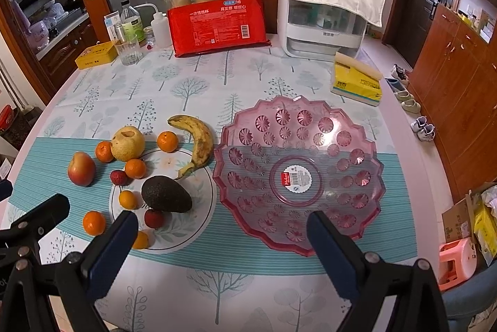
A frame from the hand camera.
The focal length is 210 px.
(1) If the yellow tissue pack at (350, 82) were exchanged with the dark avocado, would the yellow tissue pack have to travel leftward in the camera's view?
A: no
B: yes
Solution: B
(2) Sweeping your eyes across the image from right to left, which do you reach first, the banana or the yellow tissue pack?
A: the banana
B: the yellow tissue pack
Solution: B
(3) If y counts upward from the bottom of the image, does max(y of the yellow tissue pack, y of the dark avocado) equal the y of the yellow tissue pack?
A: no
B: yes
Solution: B
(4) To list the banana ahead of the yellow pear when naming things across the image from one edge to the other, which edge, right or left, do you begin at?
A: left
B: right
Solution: B
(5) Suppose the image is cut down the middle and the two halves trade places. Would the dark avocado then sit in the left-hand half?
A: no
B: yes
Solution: A
